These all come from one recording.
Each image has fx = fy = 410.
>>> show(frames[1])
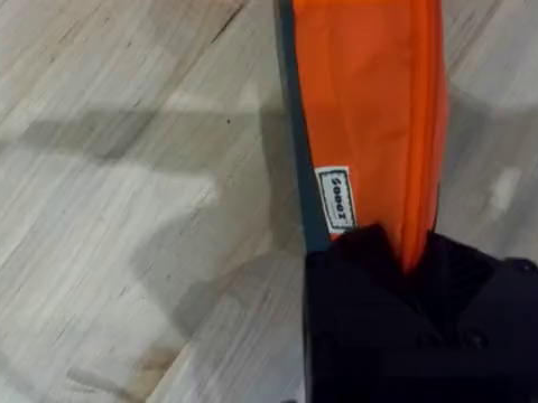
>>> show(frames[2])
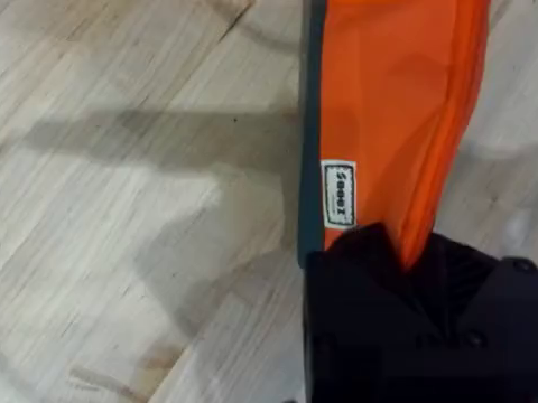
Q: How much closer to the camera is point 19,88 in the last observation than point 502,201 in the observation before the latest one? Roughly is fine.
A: 0.06 m.
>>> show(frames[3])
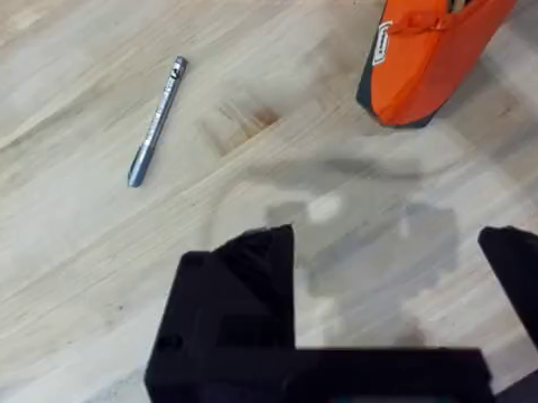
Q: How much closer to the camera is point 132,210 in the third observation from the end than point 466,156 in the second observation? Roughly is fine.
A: 0.04 m.
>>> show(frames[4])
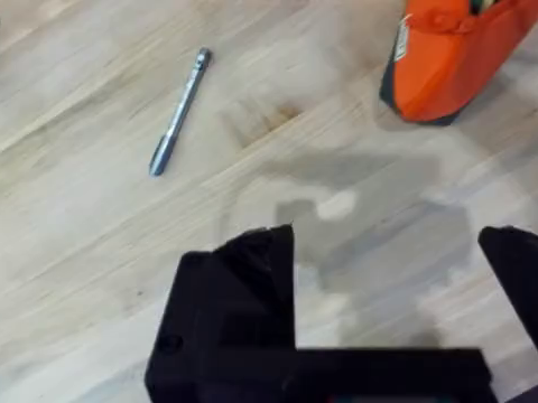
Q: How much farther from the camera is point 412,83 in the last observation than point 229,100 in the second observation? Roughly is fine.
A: 0.11 m.
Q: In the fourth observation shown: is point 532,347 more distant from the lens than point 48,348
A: No.
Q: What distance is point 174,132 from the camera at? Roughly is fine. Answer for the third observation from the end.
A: 0.24 m.
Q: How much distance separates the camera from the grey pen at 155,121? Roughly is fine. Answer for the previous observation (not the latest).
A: 0.43 m.
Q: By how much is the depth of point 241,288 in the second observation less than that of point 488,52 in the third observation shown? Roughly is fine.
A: 0.15 m.
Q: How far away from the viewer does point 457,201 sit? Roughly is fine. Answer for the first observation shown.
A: 0.28 m.
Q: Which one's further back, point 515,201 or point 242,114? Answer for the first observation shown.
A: Point 515,201.
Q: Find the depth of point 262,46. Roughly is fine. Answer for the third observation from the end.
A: 0.25 m.
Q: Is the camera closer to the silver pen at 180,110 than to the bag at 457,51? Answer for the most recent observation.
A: No.
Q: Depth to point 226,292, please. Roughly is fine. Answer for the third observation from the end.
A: 0.25 m.
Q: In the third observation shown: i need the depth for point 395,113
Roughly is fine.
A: 0.36 m.
